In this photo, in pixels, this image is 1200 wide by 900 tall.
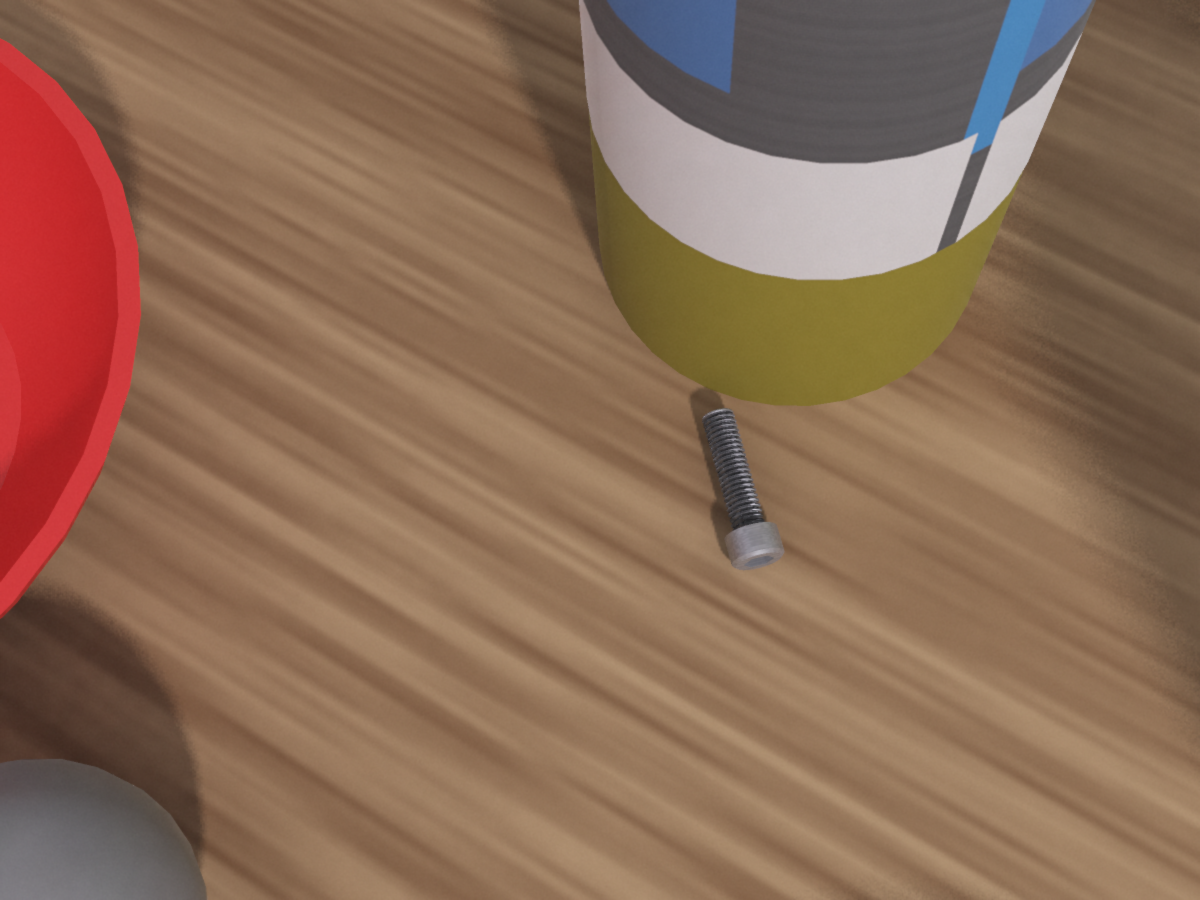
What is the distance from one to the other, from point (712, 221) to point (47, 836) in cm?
10.4

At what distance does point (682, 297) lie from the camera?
20.0 centimetres

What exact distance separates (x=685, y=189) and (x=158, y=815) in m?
0.099

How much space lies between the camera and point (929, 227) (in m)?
0.176

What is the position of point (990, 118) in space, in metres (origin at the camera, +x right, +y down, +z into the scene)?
(0.042, -0.036, 0.158)

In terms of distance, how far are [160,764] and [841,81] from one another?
131 mm

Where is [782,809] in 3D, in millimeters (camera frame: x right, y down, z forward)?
(25, 49, 198)

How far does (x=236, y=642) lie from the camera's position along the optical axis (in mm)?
210

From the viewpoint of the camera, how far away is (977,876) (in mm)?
194

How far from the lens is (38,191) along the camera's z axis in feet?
0.713

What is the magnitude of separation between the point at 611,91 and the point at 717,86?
23mm

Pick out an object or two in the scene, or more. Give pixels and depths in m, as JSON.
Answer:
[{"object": "bolt", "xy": [740, 496], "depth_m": 0.209}]

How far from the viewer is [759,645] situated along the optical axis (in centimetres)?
20.7

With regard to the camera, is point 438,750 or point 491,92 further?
point 491,92

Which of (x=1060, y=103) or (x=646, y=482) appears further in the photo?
(x=1060, y=103)

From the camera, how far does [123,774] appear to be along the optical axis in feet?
0.668

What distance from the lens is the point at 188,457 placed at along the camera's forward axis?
22.1 cm

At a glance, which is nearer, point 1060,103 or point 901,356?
point 901,356
